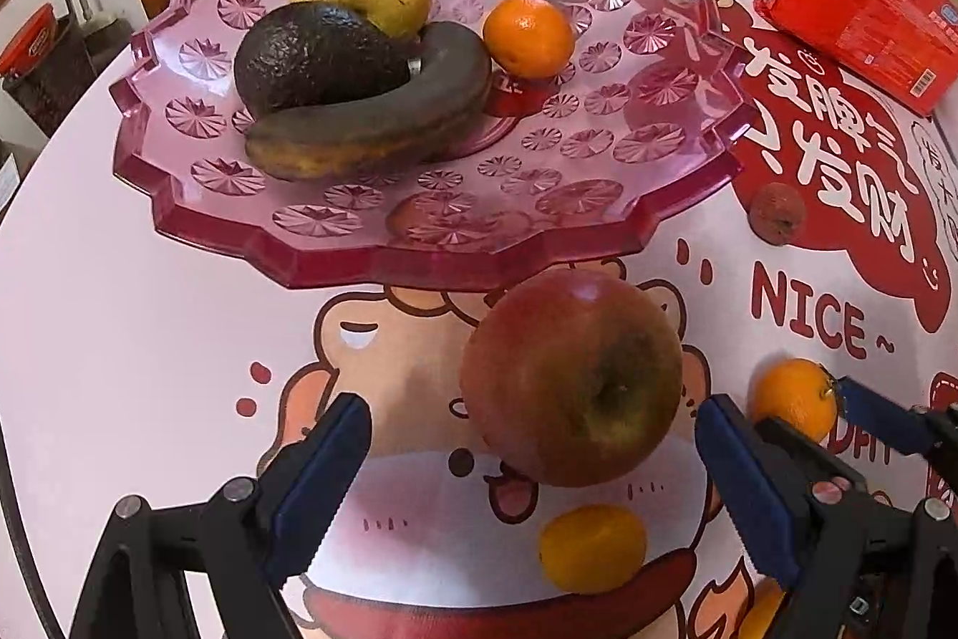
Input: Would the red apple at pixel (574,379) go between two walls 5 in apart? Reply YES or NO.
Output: YES
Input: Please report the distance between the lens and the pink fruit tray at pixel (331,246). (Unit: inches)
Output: 3.8 in
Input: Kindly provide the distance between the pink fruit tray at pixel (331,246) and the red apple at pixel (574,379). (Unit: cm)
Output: 6.7 cm
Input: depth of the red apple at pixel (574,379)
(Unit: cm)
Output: 10.7 cm
